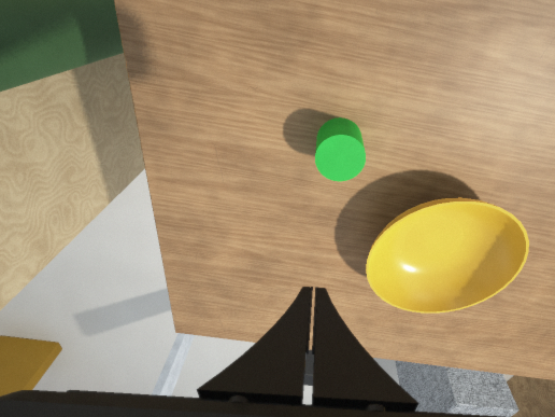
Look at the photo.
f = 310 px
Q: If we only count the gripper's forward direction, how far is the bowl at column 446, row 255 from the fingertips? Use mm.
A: The forward distance from the fingertips along the tool axis to the bowl at column 446, row 255 is 221mm.
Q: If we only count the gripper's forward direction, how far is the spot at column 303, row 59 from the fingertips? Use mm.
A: The forward distance from the fingertips along the tool axis to the spot at column 303, row 59 is 214mm.
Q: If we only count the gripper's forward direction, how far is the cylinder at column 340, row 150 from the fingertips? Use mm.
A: The forward distance from the fingertips along the tool axis to the cylinder at column 340, row 150 is 173mm.
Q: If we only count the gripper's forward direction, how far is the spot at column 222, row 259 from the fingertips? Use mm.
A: The forward distance from the fingertips along the tool axis to the spot at column 222, row 259 is 224mm.
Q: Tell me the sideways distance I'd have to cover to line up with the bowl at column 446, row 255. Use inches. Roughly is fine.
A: The left-right offset of the bowl at column 446, row 255 with respect to the end effector is 7in right.
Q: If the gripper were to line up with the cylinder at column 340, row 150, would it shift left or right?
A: With the gripper as reference, the cylinder at column 340, row 150 sits to the right.
